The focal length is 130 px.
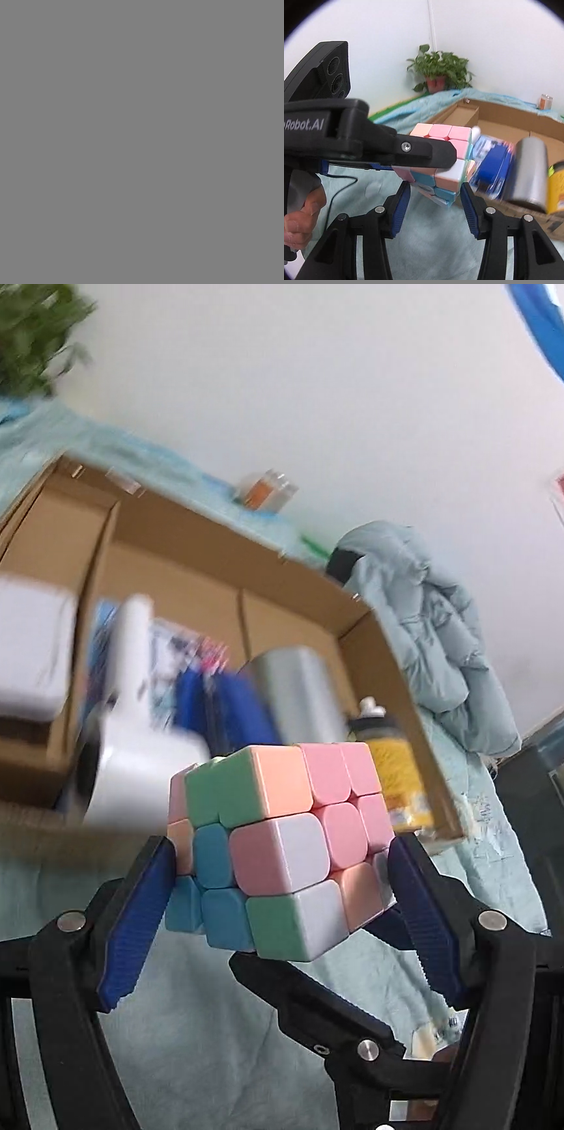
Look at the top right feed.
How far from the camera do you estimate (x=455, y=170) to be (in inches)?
3.90

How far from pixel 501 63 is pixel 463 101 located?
516mm

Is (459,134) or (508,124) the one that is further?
(508,124)

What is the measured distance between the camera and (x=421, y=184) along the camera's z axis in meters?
0.129

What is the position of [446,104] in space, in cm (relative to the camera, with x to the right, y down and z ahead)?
(10.9, -17.7, 63.1)

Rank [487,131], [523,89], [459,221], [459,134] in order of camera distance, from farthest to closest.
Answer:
1. [523,89]
2. [487,131]
3. [459,221]
4. [459,134]

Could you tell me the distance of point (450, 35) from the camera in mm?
726

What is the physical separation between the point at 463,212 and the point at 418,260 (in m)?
0.110

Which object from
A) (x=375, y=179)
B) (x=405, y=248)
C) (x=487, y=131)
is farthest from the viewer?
(x=487, y=131)

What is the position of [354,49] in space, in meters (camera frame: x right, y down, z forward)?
(-0.388, -0.495, 0.525)

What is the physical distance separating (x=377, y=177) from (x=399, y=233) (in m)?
0.148

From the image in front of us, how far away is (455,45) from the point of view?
2.475ft

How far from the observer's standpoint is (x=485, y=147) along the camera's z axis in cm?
27.0

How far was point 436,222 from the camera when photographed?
0.186 meters

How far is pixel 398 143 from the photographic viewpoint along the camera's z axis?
0.073m

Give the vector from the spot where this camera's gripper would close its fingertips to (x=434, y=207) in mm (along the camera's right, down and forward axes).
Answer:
(4, 73, 85)

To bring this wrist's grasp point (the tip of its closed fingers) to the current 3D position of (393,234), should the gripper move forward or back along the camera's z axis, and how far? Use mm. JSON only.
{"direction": "back", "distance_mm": 60}

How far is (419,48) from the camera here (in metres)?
0.778

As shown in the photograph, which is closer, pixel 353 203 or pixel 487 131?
pixel 353 203

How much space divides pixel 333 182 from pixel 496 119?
0.537 m

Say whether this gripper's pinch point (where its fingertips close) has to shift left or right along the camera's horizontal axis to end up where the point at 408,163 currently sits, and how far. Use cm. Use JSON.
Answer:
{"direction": "left", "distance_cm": 2.1}

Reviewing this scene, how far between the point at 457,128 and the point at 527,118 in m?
0.366

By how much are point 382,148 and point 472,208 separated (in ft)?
0.233

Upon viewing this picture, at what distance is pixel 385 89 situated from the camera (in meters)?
0.770

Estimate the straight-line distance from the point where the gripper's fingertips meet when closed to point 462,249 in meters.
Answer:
0.120

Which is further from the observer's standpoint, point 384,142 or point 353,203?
point 353,203

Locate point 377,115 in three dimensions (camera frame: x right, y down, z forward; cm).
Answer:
(-26.7, -14.1, 72.9)
